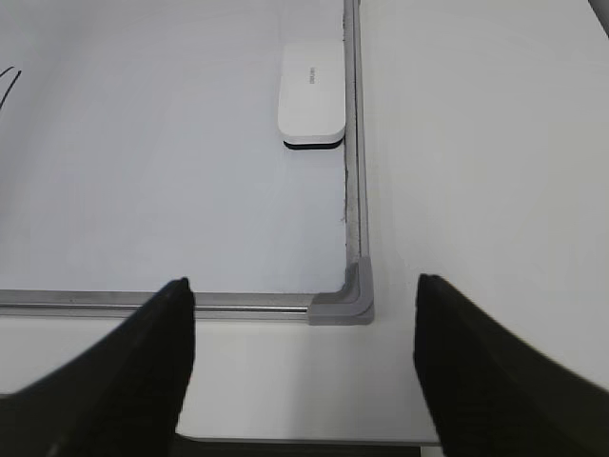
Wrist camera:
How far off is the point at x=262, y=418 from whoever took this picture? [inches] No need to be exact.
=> 12 in or so.
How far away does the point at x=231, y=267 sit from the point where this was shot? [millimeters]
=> Somewhere near 361 mm.
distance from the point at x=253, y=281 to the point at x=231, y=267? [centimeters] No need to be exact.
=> Best guess: 2 cm.
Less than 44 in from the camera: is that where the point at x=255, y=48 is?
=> yes
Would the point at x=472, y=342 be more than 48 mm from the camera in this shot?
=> yes
